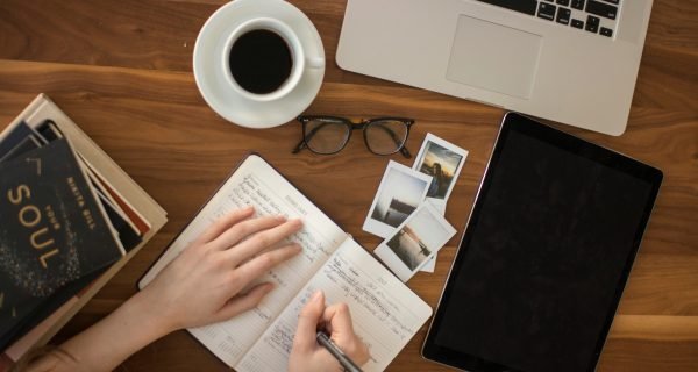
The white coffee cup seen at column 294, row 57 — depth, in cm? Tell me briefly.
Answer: Looks like 83.9cm.
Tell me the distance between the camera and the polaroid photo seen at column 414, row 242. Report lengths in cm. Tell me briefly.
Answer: Somewhere near 94.0cm.
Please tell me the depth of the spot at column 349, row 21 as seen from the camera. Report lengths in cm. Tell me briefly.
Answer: The depth is 90.5cm.
